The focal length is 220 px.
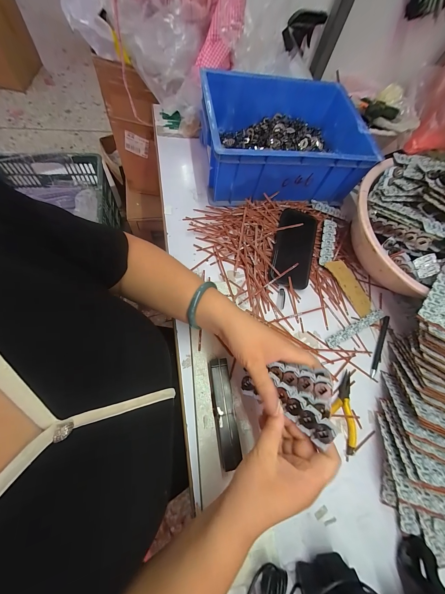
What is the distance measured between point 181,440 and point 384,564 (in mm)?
319

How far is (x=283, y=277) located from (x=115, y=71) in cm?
68.6

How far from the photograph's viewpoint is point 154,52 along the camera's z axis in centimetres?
50.2

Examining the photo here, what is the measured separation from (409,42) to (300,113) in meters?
0.339

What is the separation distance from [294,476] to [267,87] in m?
0.732

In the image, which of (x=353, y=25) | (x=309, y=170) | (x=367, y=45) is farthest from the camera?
(x=367, y=45)

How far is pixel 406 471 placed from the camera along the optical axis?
1.004 ft

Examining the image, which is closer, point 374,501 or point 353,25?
point 374,501

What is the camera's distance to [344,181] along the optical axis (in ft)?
1.607

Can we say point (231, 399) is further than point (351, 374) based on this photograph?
No

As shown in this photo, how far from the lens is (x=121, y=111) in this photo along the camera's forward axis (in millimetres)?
654

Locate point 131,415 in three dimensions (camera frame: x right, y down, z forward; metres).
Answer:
(-0.142, 0.186, 0.349)

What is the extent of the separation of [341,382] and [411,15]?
0.850m

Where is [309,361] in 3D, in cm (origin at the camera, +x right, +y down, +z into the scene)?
(10.4, 7.7, 26.6)

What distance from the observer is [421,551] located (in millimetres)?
301

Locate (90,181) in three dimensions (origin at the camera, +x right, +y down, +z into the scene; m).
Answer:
(-0.643, -0.562, 1.086)

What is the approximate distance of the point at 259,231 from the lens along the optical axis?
0.461 metres

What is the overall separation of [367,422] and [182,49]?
84.4 centimetres

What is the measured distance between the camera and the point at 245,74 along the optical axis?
0.499 meters

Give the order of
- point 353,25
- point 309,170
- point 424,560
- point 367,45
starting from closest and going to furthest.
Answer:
point 424,560, point 309,170, point 353,25, point 367,45

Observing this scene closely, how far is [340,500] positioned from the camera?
0.322 meters

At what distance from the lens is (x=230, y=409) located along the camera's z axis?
317mm

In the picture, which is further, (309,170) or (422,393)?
(309,170)
